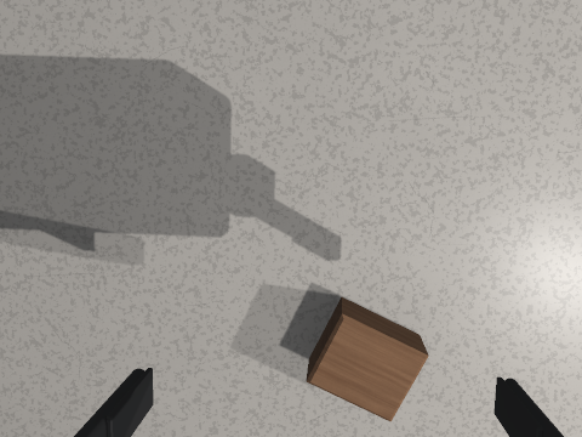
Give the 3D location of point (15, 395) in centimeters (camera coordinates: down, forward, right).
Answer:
(8.3, 22.9, -12.9)

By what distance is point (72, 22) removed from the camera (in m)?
0.198

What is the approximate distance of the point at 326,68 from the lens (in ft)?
0.626

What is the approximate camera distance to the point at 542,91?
0.184 m

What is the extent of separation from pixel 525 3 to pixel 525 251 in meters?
0.102

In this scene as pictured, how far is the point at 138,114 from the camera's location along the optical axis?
0.202 m

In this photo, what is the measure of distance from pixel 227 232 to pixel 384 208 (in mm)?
69

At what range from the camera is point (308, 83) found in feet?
0.632

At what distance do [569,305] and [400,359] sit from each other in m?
0.082

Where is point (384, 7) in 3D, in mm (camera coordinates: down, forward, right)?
(-85, 185, 38)

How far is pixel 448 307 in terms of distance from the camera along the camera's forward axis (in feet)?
0.663

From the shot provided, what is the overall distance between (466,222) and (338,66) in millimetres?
85

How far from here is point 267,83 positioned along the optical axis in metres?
0.194

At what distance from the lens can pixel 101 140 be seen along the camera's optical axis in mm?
205
